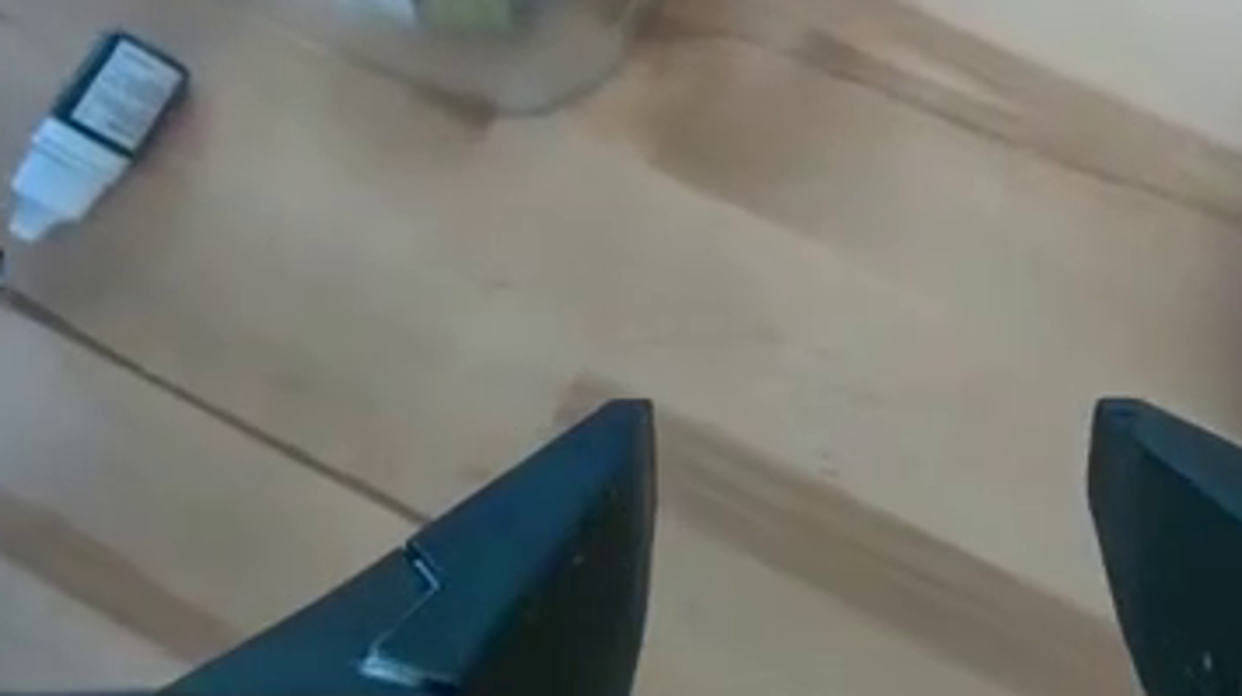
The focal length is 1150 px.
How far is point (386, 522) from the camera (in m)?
0.231
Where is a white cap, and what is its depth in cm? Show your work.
Location: (68, 169)
Endpoints: (31, 239), (88, 138)
Span in the image = √((88 - 31)² + (239 - 138)²) = 116 px
Physical span ≈ 2.5 cm
Distance from the camera = focal length · physical span / span in the image = 1150 · 2.5 / 116 = 24.8 cm
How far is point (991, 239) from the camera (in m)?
0.239
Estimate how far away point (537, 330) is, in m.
0.239
